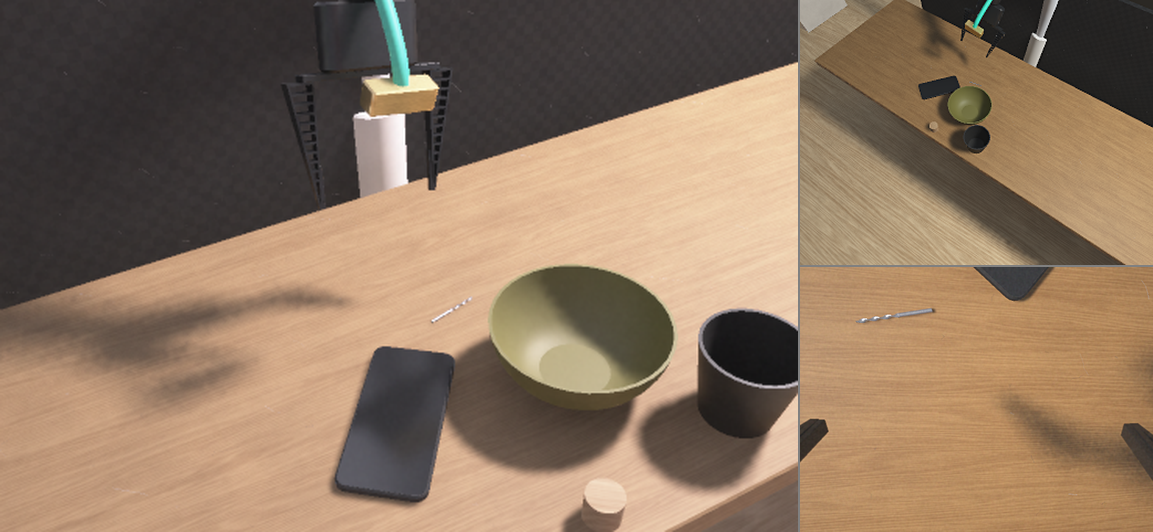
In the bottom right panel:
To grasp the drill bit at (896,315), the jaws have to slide left.
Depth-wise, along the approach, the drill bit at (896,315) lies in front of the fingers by 12.1 cm.
